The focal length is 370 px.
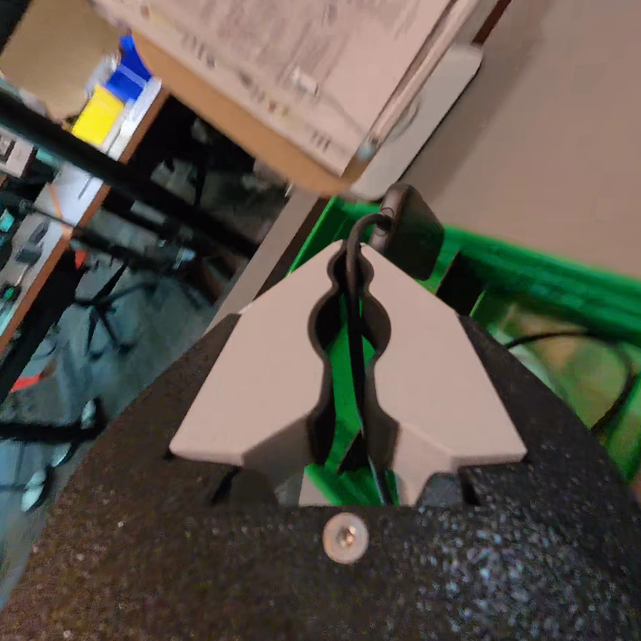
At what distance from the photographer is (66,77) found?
3.945 feet

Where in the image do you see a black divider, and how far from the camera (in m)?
(456, 281), 0.295 m

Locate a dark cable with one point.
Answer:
[630, 380]

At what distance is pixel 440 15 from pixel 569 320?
1.010ft

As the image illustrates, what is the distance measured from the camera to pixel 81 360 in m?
2.781

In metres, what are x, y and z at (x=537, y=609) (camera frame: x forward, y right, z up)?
(0.046, 0.026, -0.034)

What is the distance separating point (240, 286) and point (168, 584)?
564 mm

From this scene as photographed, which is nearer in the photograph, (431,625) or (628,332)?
(431,625)

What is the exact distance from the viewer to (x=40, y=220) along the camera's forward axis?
63.67 inches

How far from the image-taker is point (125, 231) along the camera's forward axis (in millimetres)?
2992

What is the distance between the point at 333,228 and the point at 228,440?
0.327 meters

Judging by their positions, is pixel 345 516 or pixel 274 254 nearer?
pixel 345 516

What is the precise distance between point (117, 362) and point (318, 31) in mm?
2496

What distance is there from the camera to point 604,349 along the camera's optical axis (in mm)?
268

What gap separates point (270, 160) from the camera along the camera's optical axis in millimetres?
347

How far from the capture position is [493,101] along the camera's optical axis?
0.388m

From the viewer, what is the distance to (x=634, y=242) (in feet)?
0.889

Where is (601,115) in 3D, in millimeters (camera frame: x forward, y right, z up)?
(308, 264, 193)

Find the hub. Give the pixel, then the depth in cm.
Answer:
(412,236), 16.9 cm

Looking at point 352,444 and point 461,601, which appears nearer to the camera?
point 461,601
